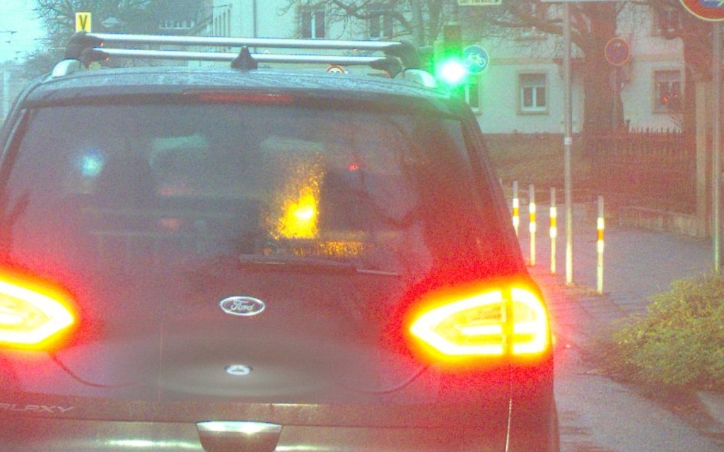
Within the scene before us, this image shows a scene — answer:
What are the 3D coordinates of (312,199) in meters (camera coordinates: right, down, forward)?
(-0.13, -0.07, 6.17)

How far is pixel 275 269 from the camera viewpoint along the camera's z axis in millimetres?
6145

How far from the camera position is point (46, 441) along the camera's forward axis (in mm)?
6100

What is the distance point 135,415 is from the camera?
612cm

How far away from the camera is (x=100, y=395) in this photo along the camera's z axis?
19.9ft

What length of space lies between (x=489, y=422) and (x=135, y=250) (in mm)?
1000

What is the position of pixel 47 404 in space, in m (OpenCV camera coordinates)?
(-0.79, 0.45, 6.09)

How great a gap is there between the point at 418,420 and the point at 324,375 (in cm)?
26

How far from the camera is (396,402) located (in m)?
6.15

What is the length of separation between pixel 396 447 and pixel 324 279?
1.50 feet

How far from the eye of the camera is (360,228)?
6179 millimetres

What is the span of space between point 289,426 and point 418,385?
0.34m

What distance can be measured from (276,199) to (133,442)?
71cm

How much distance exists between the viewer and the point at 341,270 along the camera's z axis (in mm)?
6157

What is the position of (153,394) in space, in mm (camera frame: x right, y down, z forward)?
(-514, 415, 5982)

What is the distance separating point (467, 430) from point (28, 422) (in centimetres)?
112

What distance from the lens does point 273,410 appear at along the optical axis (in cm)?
609

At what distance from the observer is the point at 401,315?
6.23 m
